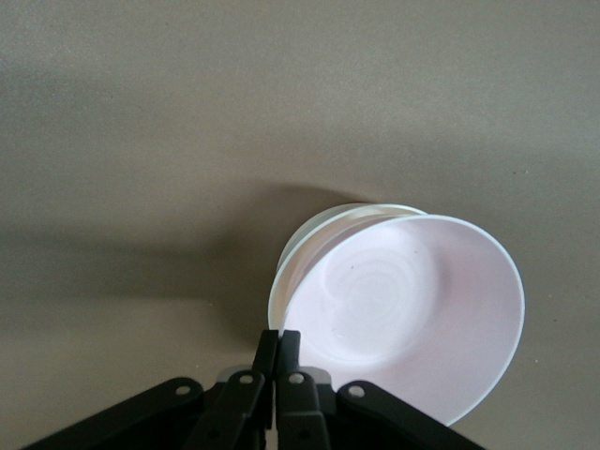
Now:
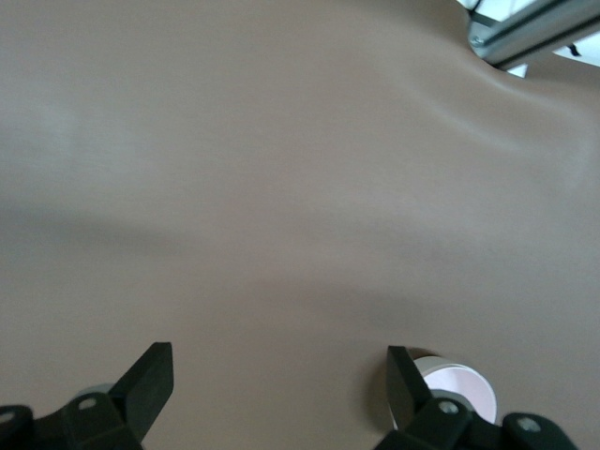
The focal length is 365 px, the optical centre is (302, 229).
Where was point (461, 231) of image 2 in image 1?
out of view
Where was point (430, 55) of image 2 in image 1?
out of view
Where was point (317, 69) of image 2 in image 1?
out of view
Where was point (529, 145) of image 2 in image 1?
out of view
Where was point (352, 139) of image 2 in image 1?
out of view
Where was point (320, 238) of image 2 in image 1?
out of view
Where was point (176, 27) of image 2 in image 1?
out of view
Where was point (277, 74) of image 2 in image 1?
out of view
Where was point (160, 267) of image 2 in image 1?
out of view
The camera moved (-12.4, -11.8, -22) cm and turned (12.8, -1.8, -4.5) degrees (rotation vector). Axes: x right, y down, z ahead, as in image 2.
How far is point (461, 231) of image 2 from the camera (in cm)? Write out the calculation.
In image 1: out of view, so can't triangulate
Depth ≈ 43.2 cm
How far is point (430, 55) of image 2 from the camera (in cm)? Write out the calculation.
In image 1: out of view, so can't triangulate
Depth ≈ 40.3 cm
